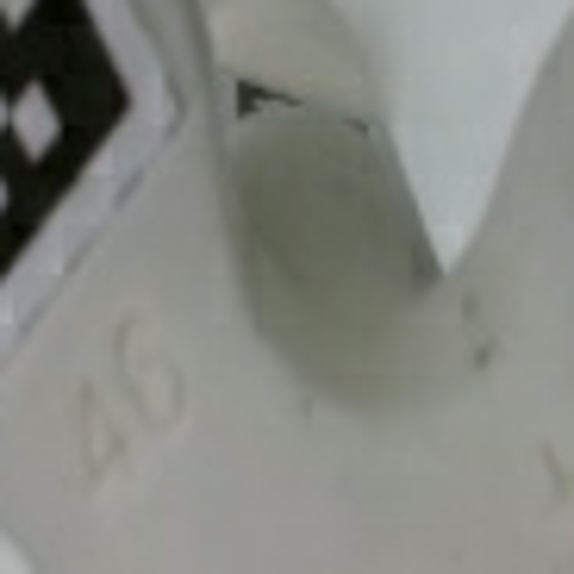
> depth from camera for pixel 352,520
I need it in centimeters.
That's 7.9 cm.
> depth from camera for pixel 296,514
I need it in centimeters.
That's 7.9 cm.
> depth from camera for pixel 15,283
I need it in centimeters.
That's 7.1 cm.
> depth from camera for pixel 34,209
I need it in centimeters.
That's 7.0 cm.
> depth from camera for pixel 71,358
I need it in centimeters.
That's 7.3 cm.
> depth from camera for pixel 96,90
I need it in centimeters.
That's 6.9 cm.
